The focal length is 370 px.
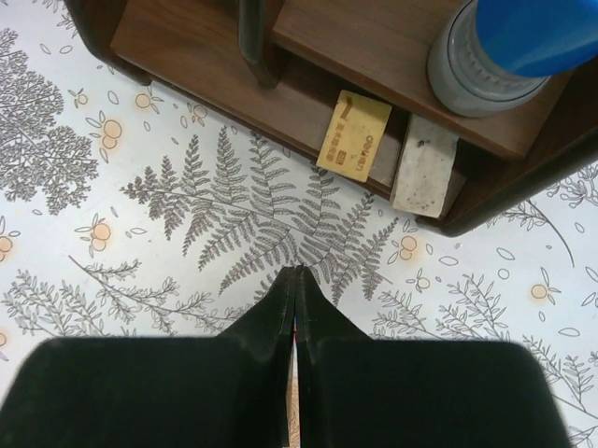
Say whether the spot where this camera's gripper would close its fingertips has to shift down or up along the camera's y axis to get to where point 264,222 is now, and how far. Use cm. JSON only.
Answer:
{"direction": "up", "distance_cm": 2.2}

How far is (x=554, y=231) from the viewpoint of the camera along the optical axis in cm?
20.3

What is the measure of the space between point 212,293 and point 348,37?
15.3 centimetres

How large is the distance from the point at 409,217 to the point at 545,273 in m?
0.083

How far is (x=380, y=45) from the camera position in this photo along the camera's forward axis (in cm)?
11.7

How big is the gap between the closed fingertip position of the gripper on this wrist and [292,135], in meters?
0.061

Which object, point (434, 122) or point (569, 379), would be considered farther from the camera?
point (569, 379)

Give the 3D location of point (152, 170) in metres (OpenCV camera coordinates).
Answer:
(-0.085, -0.033, 0.211)

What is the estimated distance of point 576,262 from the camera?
20.4cm

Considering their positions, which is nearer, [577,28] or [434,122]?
[577,28]

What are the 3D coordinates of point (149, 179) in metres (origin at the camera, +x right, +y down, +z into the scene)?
(-0.086, -0.028, 0.211)

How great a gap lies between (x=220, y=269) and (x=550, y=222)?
7.42 inches

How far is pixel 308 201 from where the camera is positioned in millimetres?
208

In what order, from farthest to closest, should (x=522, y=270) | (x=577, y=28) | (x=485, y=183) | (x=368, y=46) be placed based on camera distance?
1. (x=522, y=270)
2. (x=485, y=183)
3. (x=368, y=46)
4. (x=577, y=28)

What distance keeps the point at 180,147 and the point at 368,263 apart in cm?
12.6

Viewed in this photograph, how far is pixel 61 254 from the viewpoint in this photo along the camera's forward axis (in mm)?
216

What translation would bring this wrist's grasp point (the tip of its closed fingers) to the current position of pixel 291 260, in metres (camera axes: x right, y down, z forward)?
(-0.003, 0.000, 0.062)

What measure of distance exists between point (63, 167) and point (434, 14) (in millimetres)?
208

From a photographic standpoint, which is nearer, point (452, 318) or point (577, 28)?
point (577, 28)

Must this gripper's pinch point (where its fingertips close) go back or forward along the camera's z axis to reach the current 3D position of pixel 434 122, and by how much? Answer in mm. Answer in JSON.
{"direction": "back", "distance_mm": 26}

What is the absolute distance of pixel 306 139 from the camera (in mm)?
162

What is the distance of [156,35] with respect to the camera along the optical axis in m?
0.161

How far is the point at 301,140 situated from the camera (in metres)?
0.162

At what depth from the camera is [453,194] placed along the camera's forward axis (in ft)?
0.523

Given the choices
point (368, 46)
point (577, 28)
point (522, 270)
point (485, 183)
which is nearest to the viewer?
point (577, 28)

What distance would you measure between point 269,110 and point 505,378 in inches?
5.88

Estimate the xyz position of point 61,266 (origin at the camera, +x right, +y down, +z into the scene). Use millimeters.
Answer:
(-142, 23, 217)
